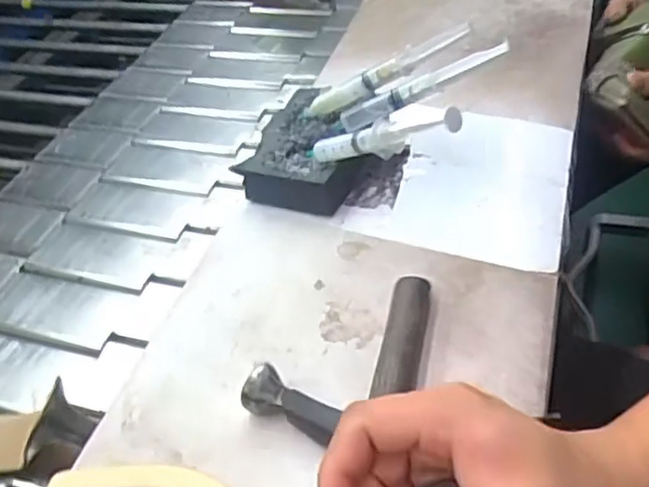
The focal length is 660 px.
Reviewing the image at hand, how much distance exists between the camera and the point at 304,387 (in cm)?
40.3

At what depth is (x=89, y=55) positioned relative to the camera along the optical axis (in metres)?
0.896

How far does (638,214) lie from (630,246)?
66 millimetres

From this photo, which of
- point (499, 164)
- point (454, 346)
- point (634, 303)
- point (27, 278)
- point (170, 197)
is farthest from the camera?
point (634, 303)

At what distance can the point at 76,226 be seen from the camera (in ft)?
2.061

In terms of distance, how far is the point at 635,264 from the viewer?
1.352 metres

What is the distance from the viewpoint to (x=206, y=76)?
0.817 metres

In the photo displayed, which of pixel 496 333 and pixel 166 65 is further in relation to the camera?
pixel 166 65

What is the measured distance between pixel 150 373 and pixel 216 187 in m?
0.260

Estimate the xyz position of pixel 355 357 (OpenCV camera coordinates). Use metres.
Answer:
(0.019, 0.071, 0.415)

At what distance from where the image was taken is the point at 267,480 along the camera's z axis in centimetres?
35.8

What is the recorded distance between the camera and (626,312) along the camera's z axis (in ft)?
4.541

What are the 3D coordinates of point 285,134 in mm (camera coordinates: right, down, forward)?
(-31, -87, 532)

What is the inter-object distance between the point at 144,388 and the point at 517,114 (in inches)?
15.14

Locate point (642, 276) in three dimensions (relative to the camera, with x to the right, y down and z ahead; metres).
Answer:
(0.656, 0.068, 1.360)

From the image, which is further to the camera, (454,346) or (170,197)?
(170,197)

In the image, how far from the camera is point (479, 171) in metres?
0.521

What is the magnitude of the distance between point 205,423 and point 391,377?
0.112 m

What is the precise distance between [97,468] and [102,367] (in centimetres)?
14.0

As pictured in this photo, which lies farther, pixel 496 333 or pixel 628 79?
pixel 628 79

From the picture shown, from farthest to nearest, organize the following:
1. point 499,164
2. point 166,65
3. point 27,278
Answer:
point 166,65 > point 27,278 > point 499,164

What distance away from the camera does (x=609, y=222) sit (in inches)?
53.20

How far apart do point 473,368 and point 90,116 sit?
22.90 inches
